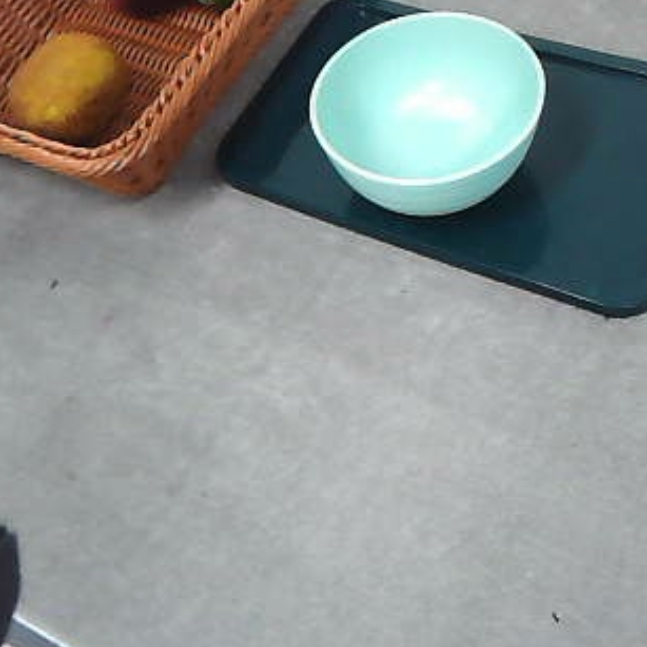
The golden fruit sits twenty-one inches from the camera.
Seen from the camera, the bowl lies at a depth of twenty-one inches.
Side to side, the width of the bowl is about five inches.
